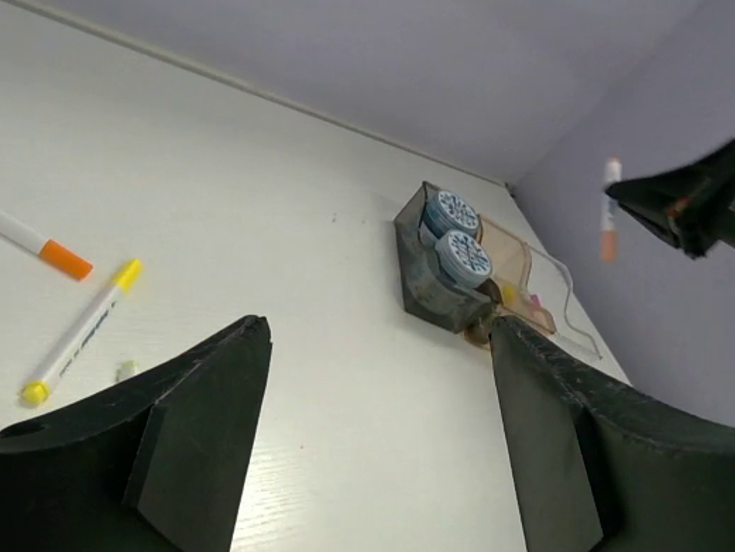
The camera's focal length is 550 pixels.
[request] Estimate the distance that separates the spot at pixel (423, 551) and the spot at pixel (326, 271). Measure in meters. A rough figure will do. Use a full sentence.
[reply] A string stretched from the spot at pixel (423, 551) to the spot at pixel (326, 271) would measure 0.25 metres.
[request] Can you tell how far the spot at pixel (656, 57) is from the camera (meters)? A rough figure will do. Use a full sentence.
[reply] The distance between the lens and the spot at pixel (656, 57) is 0.85 metres.
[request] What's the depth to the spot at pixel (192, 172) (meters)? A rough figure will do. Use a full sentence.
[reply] The camera is separated from the spot at pixel (192, 172) by 0.51 metres.
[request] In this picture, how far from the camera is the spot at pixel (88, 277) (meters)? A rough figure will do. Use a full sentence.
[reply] Measured from the camera, the spot at pixel (88, 277) is 0.38 metres away.
